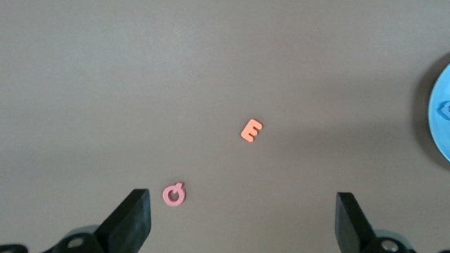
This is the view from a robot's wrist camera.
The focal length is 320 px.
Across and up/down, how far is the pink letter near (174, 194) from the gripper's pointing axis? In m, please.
0.128 m left, 0.131 m down.
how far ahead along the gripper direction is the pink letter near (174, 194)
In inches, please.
Approx. 12.3 in.
